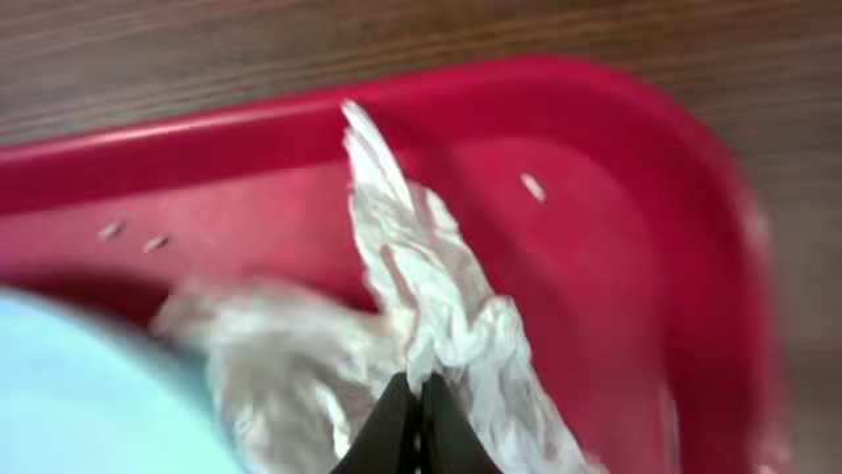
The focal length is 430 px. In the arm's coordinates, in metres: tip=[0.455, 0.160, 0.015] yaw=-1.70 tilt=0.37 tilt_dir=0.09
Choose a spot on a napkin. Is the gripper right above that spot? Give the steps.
Napkin: pixel (421, 303)
Going straight down, the gripper lands at: (421, 370)
Error right in the picture: about 0.001 m
Error up in the picture: about 0.020 m
Picture right, in the arm's axes = (cos(yaw), sin(yaw)) = (cos(-1.70), sin(-1.70)) = (-0.129, -0.992)
Picture up, in the arm's axes = (-sin(yaw), cos(yaw)) = (0.992, -0.129)
Move = error right * picture right + error up * picture up = 0.001 * (-0.129, -0.992) + 0.020 * (0.992, -0.129) = (0.020, -0.004) m
New position = tip + move = (0.455, 0.160) + (0.020, -0.004) = (0.475, 0.156) m
Length of the move = sqrt(0.020^2 + (-0.004)^2) = 0.02040 m
Lined up (within 0.02 m)? 0.02040 >= 0.02, so no
